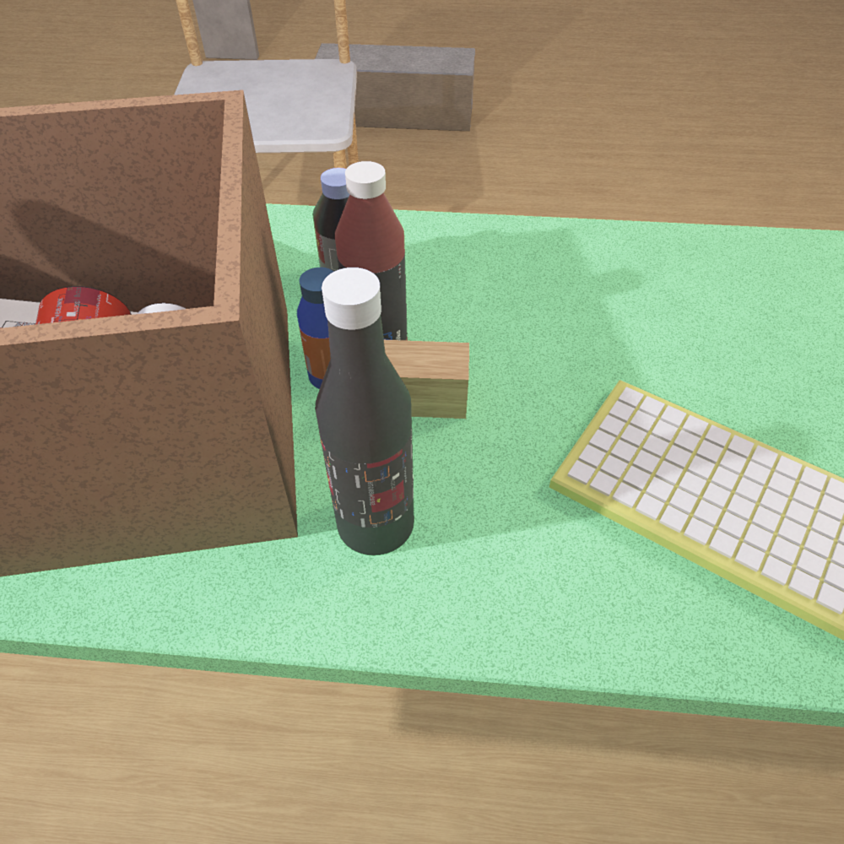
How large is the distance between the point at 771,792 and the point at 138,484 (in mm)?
1162

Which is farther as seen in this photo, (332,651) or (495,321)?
(495,321)

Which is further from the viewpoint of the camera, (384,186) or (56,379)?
(384,186)

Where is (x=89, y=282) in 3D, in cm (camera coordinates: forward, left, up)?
(62.8, 29.5, 12.4)

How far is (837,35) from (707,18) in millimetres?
534

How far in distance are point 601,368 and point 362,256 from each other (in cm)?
24.5

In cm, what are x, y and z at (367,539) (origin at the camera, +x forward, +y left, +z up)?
(51.2, 3.9, -8.5)

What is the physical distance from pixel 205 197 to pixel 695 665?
51.2cm

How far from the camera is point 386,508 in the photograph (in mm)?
484

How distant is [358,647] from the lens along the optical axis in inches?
19.05

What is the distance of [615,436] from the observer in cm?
58.2

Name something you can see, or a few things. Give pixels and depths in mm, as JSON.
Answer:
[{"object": "bottle", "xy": [375, 243], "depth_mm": 554}]

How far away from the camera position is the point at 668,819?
1.126m

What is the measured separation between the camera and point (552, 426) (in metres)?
0.608

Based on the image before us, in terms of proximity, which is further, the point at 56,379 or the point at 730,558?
the point at 730,558

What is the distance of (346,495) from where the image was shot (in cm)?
47.3

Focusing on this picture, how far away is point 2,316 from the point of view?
0.579m

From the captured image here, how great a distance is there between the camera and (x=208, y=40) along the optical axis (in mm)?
2835
